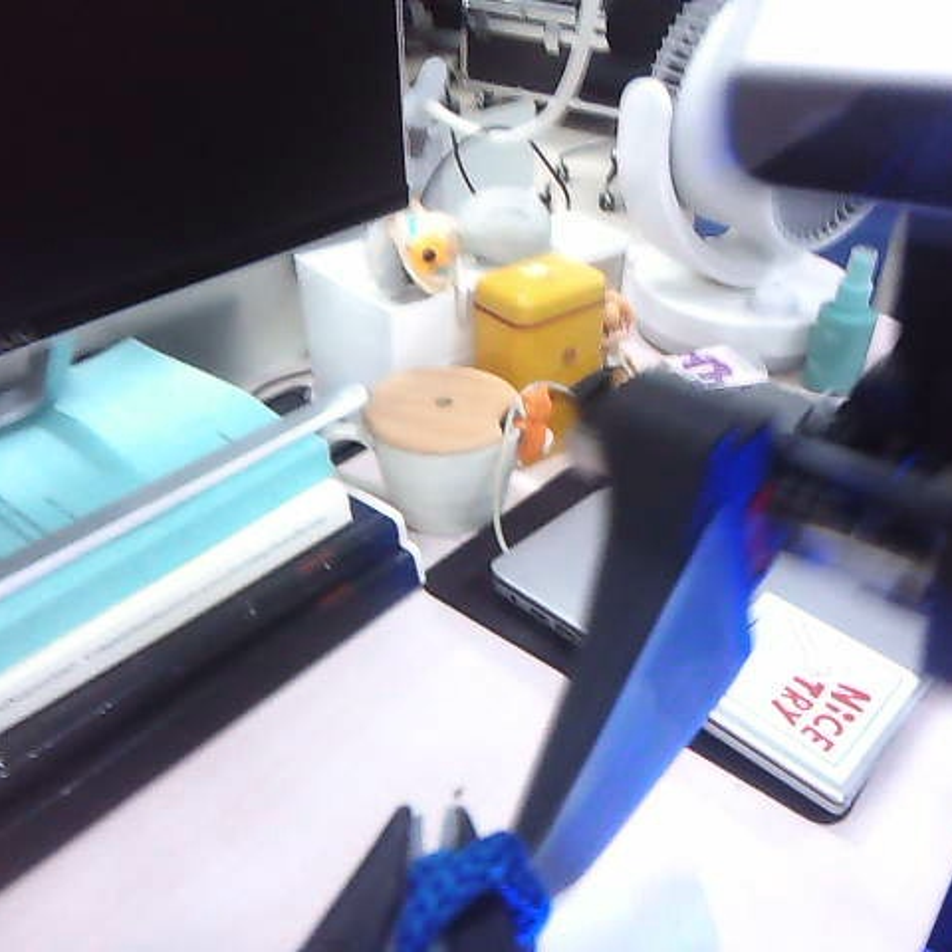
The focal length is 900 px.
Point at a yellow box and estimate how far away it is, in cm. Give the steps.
Location: (538, 306)
Edge pixels: (475, 321), (601, 321)
Size in the image = 601 - 475 = 126 px
Physical size ≈ 9.0 cm
Distance = focal length · physical size / size in the image = 900 · 9.0 / 126 = 64.3 cm
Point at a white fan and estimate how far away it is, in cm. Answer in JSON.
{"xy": [746, 288], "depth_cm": 80.1}
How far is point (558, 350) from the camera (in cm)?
62.7
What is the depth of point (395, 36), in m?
0.529
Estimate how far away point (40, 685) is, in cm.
40.4
